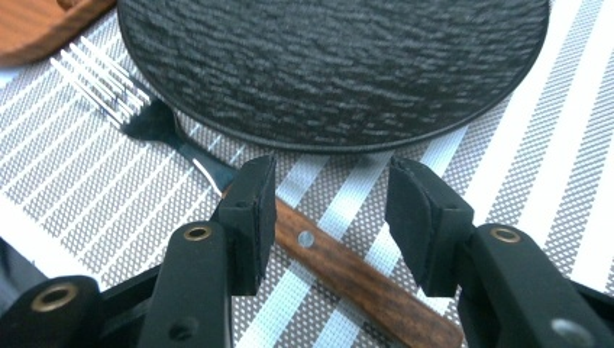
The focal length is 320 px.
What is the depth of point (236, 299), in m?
0.119
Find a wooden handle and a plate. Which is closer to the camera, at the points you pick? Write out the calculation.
Wooden handle: at (341, 261), depth ≈ 12.0 cm
Plate: at (326, 65), depth ≈ 14.9 cm
Depths: 12.0 < 14.9
Closer: wooden handle
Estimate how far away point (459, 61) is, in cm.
14.4
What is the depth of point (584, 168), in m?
0.140
